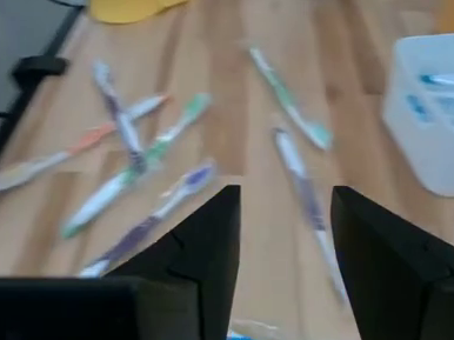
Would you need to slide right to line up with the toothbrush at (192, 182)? nope
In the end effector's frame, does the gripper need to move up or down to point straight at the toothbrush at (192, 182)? It's down.
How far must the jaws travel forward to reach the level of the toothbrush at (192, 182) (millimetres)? Looks like 211 millimetres.
